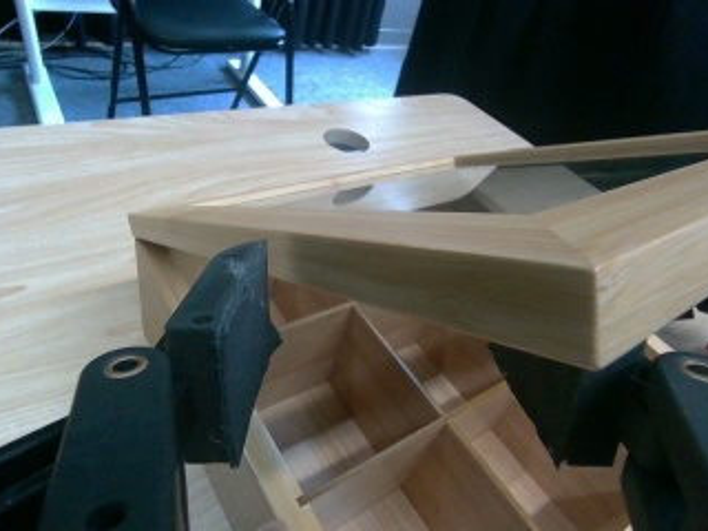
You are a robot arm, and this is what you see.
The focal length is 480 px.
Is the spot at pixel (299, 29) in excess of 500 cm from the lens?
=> no
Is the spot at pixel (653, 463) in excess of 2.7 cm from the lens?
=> yes
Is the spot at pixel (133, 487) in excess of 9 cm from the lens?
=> no
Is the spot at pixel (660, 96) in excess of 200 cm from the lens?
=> no
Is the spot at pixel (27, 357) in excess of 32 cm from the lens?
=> no
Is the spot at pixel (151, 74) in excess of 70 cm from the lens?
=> yes
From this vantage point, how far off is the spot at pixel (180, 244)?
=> 19.8 cm
